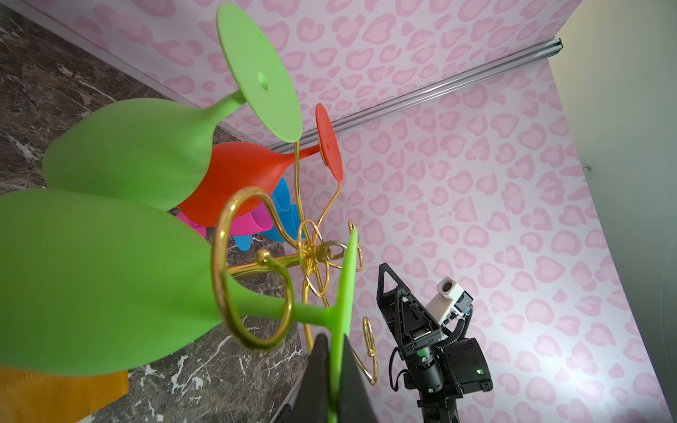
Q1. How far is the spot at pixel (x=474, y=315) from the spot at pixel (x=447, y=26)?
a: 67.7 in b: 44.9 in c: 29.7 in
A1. c

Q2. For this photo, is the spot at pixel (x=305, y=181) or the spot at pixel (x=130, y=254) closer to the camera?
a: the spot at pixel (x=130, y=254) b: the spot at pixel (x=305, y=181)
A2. a

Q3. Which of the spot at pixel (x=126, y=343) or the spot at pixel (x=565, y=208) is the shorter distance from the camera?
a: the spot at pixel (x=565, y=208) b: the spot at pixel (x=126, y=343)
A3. b

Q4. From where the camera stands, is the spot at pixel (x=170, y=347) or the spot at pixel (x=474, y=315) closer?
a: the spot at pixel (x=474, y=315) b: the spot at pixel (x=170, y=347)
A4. b

